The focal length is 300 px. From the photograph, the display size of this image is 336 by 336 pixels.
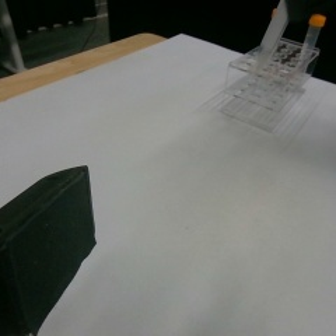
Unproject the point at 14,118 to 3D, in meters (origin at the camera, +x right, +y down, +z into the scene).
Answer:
(-0.183, -0.060, 0.392)

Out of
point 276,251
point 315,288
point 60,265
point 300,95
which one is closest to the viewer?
point 60,265

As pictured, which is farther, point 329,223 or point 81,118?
point 81,118

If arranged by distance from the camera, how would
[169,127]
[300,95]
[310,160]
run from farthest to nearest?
1. [300,95]
2. [169,127]
3. [310,160]

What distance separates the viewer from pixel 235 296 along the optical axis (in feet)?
0.743

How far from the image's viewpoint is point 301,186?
0.318 meters

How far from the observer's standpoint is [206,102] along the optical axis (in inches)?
17.56

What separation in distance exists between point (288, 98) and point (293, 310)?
32.6 centimetres

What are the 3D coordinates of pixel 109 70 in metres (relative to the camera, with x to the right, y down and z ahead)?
(-0.092, -0.158, 0.508)

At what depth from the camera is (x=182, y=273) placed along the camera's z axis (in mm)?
241

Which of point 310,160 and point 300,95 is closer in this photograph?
point 310,160

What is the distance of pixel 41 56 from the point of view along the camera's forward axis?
199.1 cm

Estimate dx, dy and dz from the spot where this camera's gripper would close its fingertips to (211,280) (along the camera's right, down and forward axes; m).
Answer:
(0.011, 0.081, 0.124)

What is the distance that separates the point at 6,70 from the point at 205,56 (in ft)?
5.222

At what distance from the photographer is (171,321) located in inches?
8.40

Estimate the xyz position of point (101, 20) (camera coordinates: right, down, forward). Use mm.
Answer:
(-535, -1212, 2575)

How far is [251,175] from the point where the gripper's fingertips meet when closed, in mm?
229

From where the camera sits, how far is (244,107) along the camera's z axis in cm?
43.7

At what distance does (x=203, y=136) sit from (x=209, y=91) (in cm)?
12.3

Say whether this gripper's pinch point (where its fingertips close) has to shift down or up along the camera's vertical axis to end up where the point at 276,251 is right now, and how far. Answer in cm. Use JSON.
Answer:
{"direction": "down", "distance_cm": 6.6}

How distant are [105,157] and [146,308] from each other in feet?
0.573

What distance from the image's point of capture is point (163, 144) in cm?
36.6

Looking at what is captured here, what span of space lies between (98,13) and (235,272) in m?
2.796

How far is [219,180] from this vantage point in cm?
32.3

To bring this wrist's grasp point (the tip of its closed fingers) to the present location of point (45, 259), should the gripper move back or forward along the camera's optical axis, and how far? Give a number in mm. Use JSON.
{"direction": "back", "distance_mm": 38}

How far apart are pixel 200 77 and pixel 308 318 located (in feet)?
1.312

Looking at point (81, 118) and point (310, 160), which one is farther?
point (81, 118)
